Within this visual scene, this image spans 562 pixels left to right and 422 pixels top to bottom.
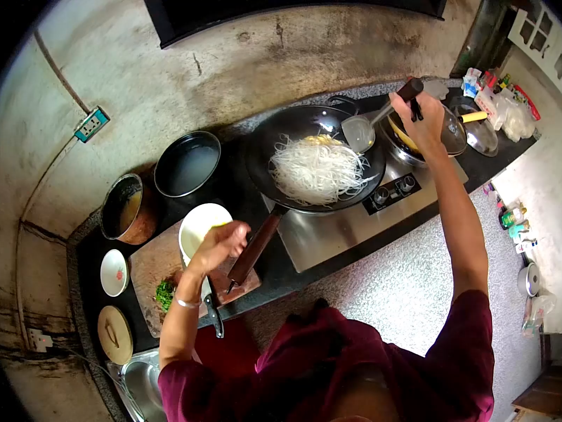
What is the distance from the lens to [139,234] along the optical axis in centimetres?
60.9

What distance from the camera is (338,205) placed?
0.51 m

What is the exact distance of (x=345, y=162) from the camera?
22.17 inches

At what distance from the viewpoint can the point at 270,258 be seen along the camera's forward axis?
590 millimetres

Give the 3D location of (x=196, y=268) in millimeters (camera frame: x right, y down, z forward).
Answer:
(-146, 94, 337)

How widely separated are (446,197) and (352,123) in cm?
38.6

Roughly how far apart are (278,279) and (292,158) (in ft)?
1.10

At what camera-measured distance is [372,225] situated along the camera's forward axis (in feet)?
2.88

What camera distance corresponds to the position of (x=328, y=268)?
1.890 ft

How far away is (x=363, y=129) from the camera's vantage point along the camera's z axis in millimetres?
534

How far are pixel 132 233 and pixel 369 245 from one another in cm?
73.4

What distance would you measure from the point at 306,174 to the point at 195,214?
330 millimetres

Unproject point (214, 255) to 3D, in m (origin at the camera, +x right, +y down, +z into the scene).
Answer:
(-0.111, 0.073, 0.341)

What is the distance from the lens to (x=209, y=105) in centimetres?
61.8

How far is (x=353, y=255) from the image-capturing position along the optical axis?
567 millimetres

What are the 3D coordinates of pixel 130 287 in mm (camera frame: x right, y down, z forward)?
(-602, 282, 653)
